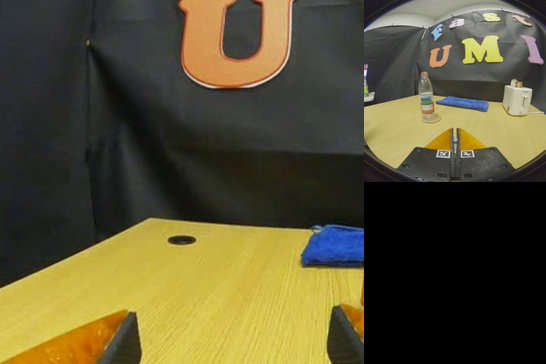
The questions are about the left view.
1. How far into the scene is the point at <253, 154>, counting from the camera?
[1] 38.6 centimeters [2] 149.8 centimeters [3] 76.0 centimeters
3
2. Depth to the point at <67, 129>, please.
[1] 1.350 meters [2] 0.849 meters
2
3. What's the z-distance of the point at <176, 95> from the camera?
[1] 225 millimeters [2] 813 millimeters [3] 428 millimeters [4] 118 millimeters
2
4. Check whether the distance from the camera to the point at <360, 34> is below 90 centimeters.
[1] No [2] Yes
2
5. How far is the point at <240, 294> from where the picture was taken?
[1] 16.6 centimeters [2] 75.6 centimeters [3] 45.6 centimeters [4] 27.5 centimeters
3
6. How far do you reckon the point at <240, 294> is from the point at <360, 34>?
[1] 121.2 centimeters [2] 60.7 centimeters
2
